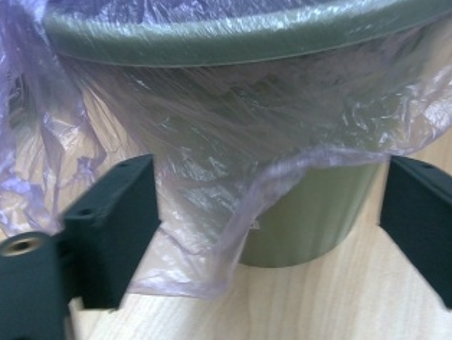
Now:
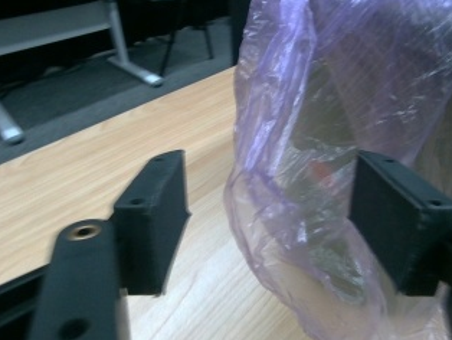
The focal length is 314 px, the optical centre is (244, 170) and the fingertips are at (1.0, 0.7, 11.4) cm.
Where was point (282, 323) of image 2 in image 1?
[198, 307]
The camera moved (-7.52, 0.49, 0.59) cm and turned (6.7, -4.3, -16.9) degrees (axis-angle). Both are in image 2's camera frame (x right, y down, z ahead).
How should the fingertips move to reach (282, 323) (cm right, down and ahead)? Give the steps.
Same point in image 1: (198, 307)
Lens distortion: small
Corrected for the turn = (198, 307) rotated by (-6.7, 4.3, 16.9) degrees = (175, 333)
Disparity in x = 175 - 282 = -107 px
Pixels from centre = 175 - 244 = -69 px
Depth = (focal length * move right - pixels from centre * move ahead) / disparity = (314 * (-7.52) - (-69) * 0.59) / (-107) = (-2361.28 - (-40.71)) / (-107) = -2320.57 / (-107) = 21.7 cm
Right of the camera = (x - centre x) * depth / focal length = (282 - 244) * 21.7 / 314 = 2.6 cm
Down from the camera = (y - centre y) * depth / focal length = (323 - 170) * 21.7 / 314 = 10.6 cm
Offset = (right, down, depth) - fingertips = (2.6, 10.6, 21.7) - (1.0, 0.7, 11.4) = (1.6, 9.9, 10.3) cm
Is that point where the fingertips would close? no
